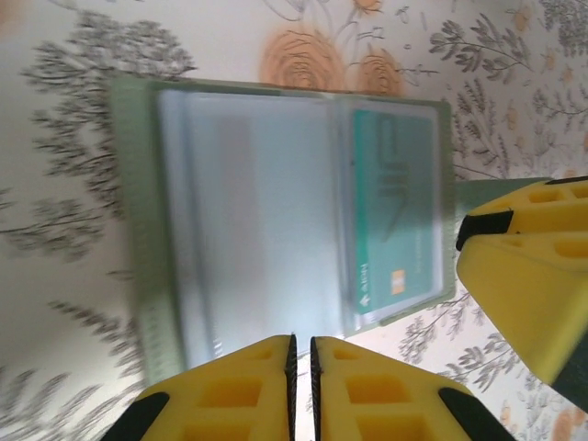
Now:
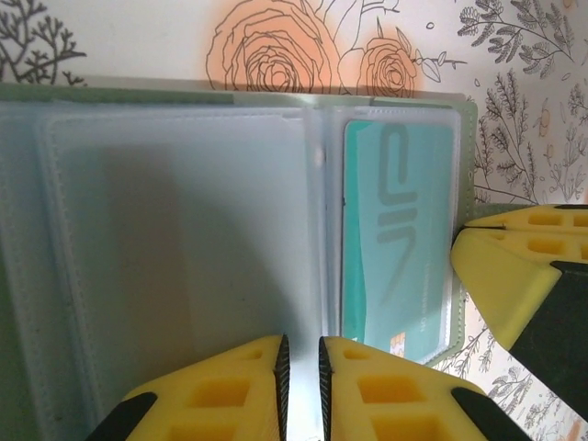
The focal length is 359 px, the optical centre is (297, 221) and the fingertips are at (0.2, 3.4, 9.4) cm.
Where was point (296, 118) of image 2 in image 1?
[321, 106]
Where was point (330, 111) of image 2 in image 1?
[342, 103]
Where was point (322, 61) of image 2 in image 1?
[333, 71]
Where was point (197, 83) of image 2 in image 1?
[257, 84]
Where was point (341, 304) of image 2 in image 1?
[353, 245]
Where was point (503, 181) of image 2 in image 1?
[480, 163]
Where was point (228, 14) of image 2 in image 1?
[273, 43]
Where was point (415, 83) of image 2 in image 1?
[399, 86]
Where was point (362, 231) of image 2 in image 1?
[366, 187]
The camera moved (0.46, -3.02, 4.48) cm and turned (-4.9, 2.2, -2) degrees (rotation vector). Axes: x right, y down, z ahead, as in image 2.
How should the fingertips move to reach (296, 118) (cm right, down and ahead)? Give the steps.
Match in image 1: (321, 106)
Lens distortion: small
Without the rotation = (321, 106) rotated by (4.9, -2.2, 2) degrees = (312, 72)
Parallax in y = 72 − 118 = -46 px
Pixels from centre = 72 − 221 = -149 px
Depth = (focal length × move down − pixels from centre × move ahead) / parallax = (359 × (-3.02) − (-149) × 4.48) / (-46) = (-1084.18 − (-667.52)) / (-46) = -416.66 / (-46) = 9.1 cm
Right of the camera = (x − centre x) × depth / focal length = (296 − 297) × 9.1 / 359 = 0.0 cm
Down from the camera = (y − centre y) × depth / focal length = (118 − 221) × 9.1 / 359 = -2.6 cm
Offset = (right, down, depth) − fingertips = (0.0, -2.6, 9.1) − (0.2, 3.4, 9.4) = (-0.2, -6.0, -0.3) cm
Between the fingers? no
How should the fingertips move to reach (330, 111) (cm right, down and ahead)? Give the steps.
Match in image 1: (342, 103)
Lens distortion: small
Without the rotation = (342, 103) rotated by (4.9, -2.2, 2) degrees = (334, 70)
Parallax in y = 70 − 111 = -41 px
Pixels from centre = 70 − 221 = -151 px
Depth = (focal length × move down − pixels from centre × move ahead) / parallax = (359 × (-3.02) − (-151) × 4.48) / (-41) = (-1084.18 − (-676.48)) / (-41) = -407.7 / (-41) = 9.9 cm
Right of the camera = (x − centre x) × depth / focal length = (330 − 297) × 9.9 / 359 = 0.9 cm
Down from the camera = (y − centre y) × depth / focal length = (111 − 221) × 9.9 / 359 = -3.0 cm
Offset = (right, down, depth) − fingertips = (0.9, -3.0, 9.9) − (0.2, 3.4, 9.4) = (0.7, -6.4, 0.5) cm
Between the fingers? no
